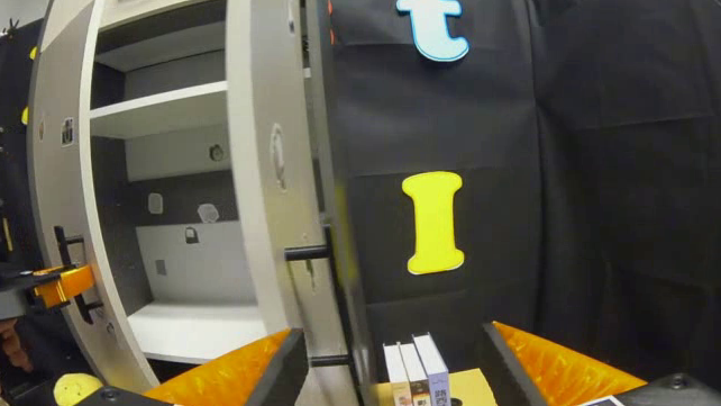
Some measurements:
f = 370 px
Input: the surface at column 299, row 339 further from lens than the surface at column 531, row 348
Output: yes
Input: depth from camera for the surface at column 674, row 296
Output: 16.5 in
Input: Please verify whether the lens is less than 70 in from the surface at column 437, row 75.
Output: yes
Input: Estimate the distance from the camera to the surface at column 526, row 181.
Output: 31.4 in
